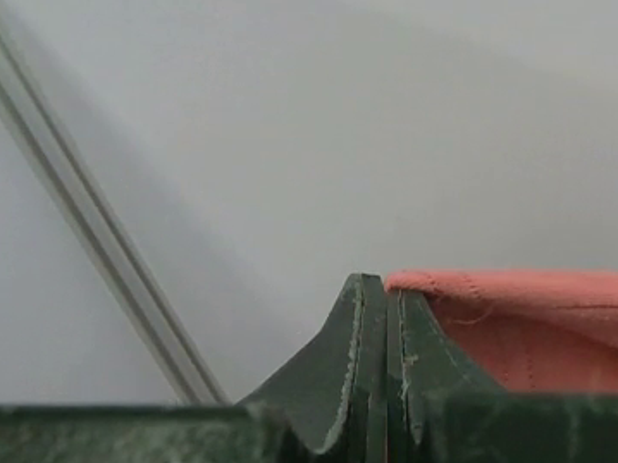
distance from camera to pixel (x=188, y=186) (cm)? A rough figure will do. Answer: 63 cm.
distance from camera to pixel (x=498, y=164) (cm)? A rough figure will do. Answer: 54 cm.
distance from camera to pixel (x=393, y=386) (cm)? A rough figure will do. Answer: 9 cm.
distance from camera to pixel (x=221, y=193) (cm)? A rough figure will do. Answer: 62 cm.
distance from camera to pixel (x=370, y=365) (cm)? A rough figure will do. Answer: 9 cm.
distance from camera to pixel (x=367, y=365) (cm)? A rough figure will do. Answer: 9 cm.
